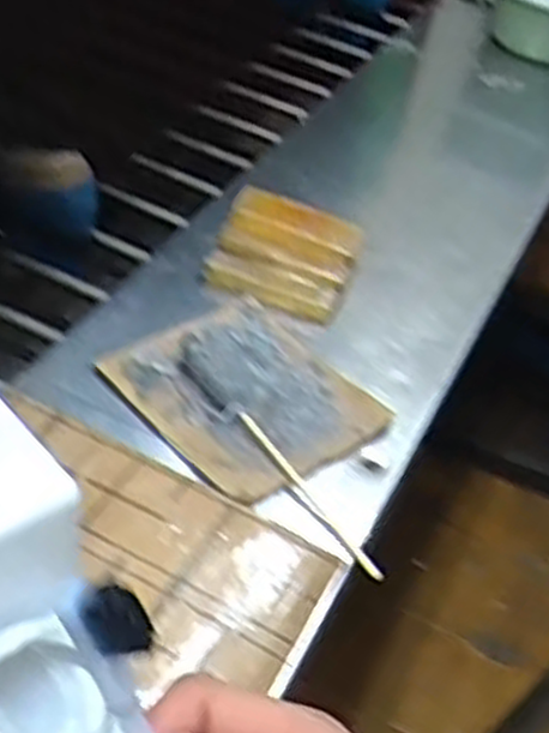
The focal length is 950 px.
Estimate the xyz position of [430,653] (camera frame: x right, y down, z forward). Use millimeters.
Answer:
(245, 449, 1472)

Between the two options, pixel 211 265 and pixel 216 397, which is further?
pixel 211 265

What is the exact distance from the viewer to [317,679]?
1.343 m

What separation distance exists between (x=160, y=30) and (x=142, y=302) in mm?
707

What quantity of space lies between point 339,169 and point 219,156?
0.407 ft

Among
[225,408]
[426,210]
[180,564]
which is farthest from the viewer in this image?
[426,210]

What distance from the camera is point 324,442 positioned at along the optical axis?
599 mm

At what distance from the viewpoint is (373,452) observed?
0.598 m

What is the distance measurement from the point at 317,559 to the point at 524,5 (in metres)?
0.832

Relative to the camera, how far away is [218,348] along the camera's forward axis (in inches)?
24.99

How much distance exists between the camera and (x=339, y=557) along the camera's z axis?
1.741ft

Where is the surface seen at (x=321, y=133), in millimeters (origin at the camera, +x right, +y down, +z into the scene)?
(48, -240, 1015)

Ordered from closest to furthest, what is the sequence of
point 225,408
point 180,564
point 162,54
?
point 180,564, point 225,408, point 162,54

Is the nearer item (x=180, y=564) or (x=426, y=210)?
(x=180, y=564)

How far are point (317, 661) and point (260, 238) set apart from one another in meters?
0.829

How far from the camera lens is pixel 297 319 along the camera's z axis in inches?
27.42

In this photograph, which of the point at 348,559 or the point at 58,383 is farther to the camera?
the point at 58,383

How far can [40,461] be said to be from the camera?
1.317 ft

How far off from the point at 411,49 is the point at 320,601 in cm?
87.2

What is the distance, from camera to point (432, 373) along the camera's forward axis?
67.5 cm

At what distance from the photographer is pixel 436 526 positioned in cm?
169.5

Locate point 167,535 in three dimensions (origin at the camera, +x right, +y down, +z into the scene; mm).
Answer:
(-59, 93, 510)

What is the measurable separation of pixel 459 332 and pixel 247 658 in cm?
34.6
